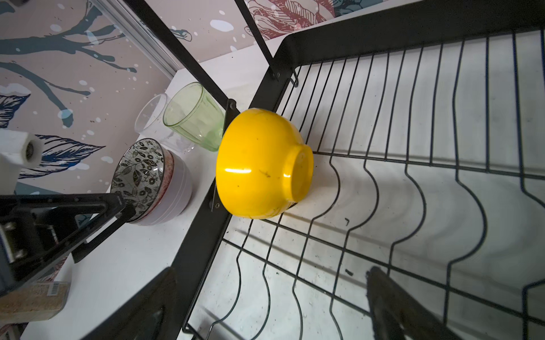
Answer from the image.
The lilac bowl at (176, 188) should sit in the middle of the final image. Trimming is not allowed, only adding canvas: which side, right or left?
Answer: Left
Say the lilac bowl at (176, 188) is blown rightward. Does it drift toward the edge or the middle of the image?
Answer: The middle
